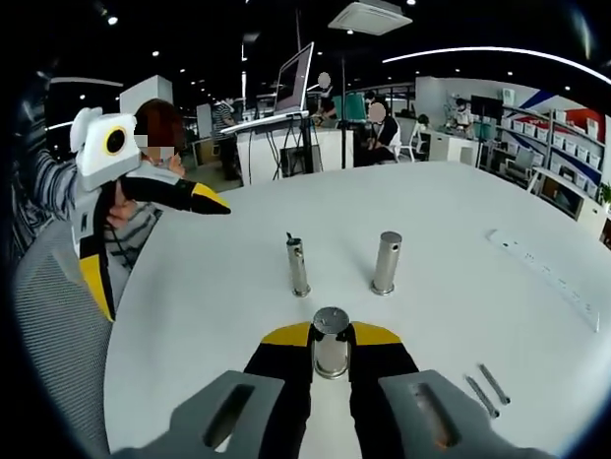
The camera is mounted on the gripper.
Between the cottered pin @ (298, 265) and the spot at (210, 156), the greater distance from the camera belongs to the spot at (210, 156).
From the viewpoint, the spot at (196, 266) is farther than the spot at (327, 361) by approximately 0.139 m.
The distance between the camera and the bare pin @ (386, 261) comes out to 0.176 m.
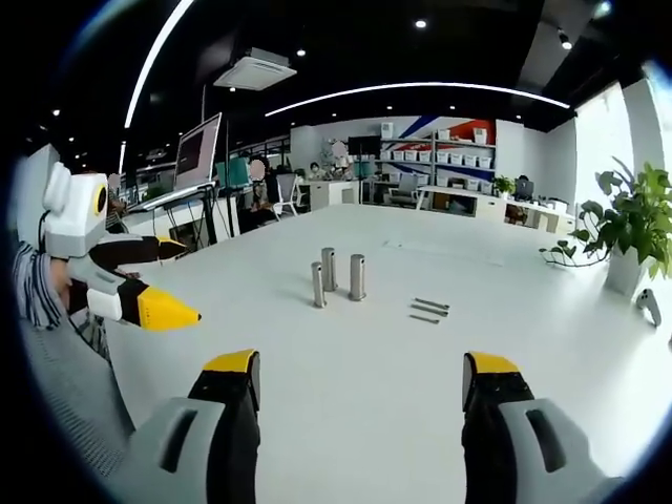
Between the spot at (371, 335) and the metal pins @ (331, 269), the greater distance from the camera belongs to the metal pins @ (331, 269).
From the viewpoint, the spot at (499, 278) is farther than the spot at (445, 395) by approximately 0.202 m.
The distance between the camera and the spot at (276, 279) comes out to 0.373 m.
